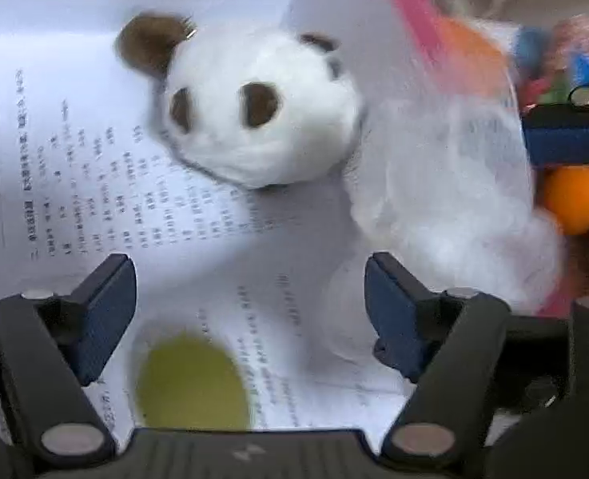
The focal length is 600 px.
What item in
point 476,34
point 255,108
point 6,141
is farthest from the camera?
point 476,34

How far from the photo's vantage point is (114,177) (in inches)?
9.88

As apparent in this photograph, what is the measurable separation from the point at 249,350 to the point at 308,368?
0.026 metres

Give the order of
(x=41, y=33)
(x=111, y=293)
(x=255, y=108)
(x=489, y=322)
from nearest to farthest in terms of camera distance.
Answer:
(x=489, y=322), (x=111, y=293), (x=255, y=108), (x=41, y=33)

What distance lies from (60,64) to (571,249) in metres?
0.299

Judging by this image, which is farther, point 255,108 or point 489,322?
point 255,108

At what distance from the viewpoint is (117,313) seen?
12.7cm

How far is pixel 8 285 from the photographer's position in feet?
0.710

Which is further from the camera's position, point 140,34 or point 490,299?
point 140,34

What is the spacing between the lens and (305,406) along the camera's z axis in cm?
24.1

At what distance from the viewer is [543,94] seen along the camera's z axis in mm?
345

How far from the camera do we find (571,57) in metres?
0.347

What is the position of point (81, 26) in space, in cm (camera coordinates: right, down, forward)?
(-10.4, -10.1, 26.3)

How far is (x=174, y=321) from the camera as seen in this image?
23.7cm

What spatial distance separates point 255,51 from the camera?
21.7 cm

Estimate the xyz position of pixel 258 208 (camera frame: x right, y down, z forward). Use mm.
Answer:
(-16, -14, 271)

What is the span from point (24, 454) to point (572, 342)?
80 millimetres

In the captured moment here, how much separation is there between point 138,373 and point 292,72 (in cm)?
13.0

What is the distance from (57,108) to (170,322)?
0.110 meters

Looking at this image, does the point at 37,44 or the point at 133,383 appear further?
the point at 37,44

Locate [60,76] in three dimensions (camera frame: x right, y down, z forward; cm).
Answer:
(-11.0, -7.4, 25.7)

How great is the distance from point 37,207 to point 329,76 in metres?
0.132

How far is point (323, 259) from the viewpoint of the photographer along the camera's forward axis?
27.2 centimetres
